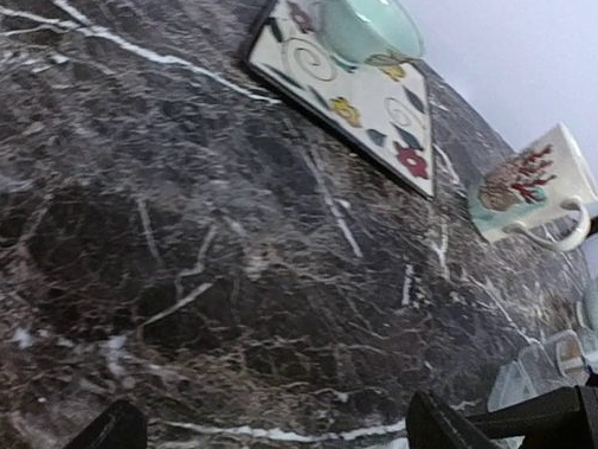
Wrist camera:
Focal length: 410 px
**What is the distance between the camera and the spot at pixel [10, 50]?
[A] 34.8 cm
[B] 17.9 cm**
B

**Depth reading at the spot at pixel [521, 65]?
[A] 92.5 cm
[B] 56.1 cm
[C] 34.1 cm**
B

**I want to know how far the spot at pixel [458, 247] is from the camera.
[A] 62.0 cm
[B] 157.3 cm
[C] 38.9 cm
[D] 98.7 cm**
C

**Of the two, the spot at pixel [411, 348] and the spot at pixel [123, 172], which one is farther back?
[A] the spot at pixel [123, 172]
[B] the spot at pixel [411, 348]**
B

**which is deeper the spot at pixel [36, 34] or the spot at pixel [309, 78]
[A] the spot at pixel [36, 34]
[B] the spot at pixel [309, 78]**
B

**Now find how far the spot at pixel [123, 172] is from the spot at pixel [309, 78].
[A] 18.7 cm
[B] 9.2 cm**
A

